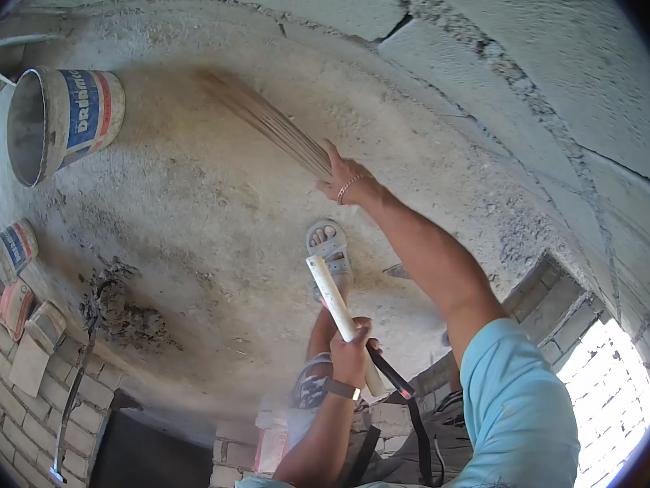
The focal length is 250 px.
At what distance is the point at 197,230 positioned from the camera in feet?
2.31

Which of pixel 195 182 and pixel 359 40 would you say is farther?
pixel 195 182

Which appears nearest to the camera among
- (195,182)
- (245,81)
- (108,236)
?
(245,81)

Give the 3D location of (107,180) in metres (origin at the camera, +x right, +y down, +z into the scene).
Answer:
(-0.735, -0.213, 0.588)

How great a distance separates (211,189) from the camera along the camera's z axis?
0.64 metres

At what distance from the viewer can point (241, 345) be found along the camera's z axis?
3.269 feet

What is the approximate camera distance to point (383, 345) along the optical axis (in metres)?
1.00

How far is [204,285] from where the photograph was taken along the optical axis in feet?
2.68

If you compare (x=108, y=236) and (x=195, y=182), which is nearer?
(x=195, y=182)

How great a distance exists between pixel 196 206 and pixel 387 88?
0.61 meters

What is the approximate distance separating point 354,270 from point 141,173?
0.74 meters

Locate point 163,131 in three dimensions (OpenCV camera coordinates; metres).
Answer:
(-0.448, -0.315, 0.541)

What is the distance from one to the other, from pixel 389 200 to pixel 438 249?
11.2 centimetres

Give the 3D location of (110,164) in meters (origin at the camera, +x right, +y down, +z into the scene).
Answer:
(-0.696, -0.258, 0.561)

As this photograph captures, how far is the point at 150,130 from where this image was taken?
0.54 meters

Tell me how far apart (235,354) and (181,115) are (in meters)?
1.00

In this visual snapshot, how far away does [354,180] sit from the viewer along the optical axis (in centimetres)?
41.1

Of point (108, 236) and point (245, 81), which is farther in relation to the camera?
point (108, 236)

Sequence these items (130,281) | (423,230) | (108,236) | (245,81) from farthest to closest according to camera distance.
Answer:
1. (130,281)
2. (108,236)
3. (245,81)
4. (423,230)

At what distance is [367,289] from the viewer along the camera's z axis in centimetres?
83.5

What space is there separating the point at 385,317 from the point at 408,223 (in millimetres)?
679

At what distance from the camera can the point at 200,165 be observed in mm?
599

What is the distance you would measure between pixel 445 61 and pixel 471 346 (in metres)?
0.33
